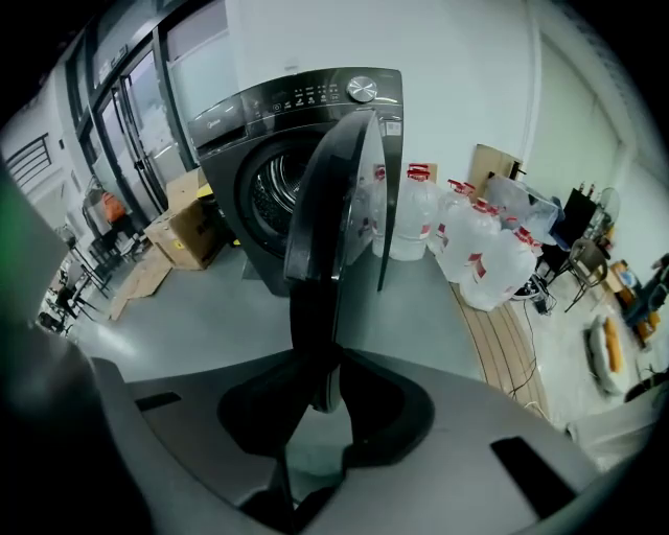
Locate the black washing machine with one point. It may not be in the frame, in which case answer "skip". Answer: (x=281, y=147)
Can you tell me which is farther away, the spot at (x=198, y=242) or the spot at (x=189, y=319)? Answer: spot at (x=198, y=242)
